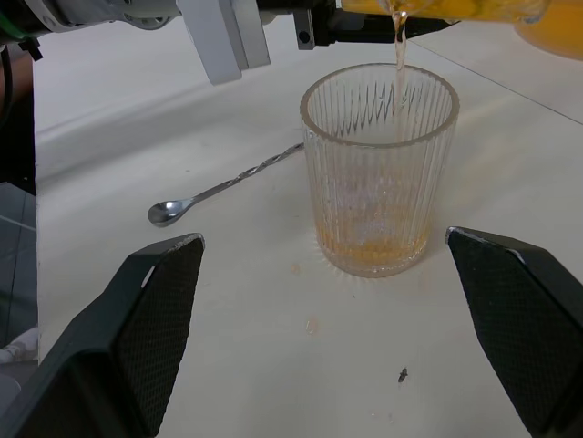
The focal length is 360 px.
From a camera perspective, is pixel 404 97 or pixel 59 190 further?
pixel 59 190

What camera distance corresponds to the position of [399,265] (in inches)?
8.02

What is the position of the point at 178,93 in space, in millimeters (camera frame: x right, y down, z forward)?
(-119, -128, 376)

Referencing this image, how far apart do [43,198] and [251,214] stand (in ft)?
0.585

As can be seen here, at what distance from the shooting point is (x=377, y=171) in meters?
0.152

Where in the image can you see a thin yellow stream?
(397, 55)

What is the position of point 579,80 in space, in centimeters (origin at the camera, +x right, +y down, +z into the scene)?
(25.5, -11.7, 31.0)

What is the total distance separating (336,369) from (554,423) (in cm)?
11.8

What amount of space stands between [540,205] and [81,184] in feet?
1.114

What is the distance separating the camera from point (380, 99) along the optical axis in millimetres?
189

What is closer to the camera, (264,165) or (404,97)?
(404,97)

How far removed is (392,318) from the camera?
0.188 metres

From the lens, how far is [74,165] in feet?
1.022

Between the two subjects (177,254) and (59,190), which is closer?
(177,254)

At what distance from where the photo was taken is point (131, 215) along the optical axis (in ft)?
0.857

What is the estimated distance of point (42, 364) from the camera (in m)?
0.055

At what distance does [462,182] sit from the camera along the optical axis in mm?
243

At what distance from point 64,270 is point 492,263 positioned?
0.251m
